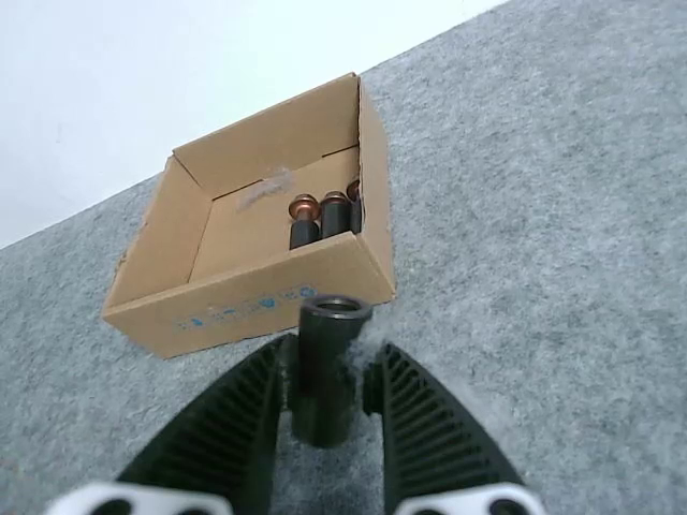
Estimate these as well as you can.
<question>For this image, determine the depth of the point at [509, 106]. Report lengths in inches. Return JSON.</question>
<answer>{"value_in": 12}</answer>
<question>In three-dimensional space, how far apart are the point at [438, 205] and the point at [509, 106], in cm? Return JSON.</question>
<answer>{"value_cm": 8}</answer>
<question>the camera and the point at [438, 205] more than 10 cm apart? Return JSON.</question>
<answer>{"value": true}</answer>
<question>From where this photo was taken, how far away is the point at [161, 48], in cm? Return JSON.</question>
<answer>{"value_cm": 39}</answer>
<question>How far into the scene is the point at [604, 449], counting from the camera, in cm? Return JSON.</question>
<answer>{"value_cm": 16}</answer>
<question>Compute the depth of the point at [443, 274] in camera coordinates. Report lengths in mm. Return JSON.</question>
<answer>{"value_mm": 233}</answer>
